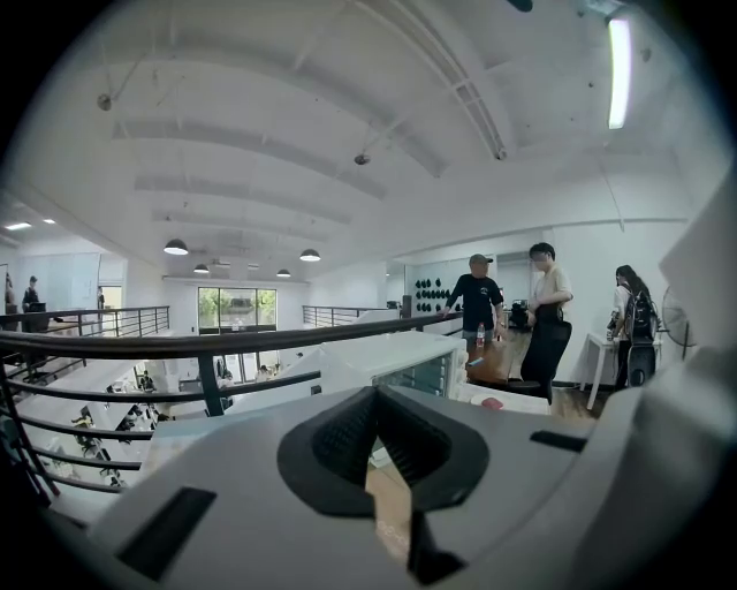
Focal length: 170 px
Input: How much extra depth does the spot at pixel 405,307 have over the spot at pixel 483,325?
Options: 4.65 meters | 2.17 meters
Output: 2.17 meters
Input: What's the camera depth reading for the spot at pixel 358,305?
Options: 10.26 meters | 47.00 meters | 21.96 meters | 4.79 meters
Output: 4.79 meters
Input: Is the spot at pixel 267,167 more distant from the camera than 6 meters?
Options: No | Yes
Output: No
Input: Tell me how far into the scene the spot at pixel 279,287 sits, measured from the camera.
Options: 62.39 meters | 12.94 meters | 5.89 meters | 28.41 meters
Output: 5.89 meters
Input: Work out how far the spot at pixel 405,160 is from the camera's viewpoint.
Options: 2.60 meters | 5.20 meters
Output: 2.60 meters
Input: please estimate depth for the spot at pixel 301,152
Options: 9.94 meters | 2.37 meters | 4.85 meters | 1.16 meters
Output: 2.37 meters
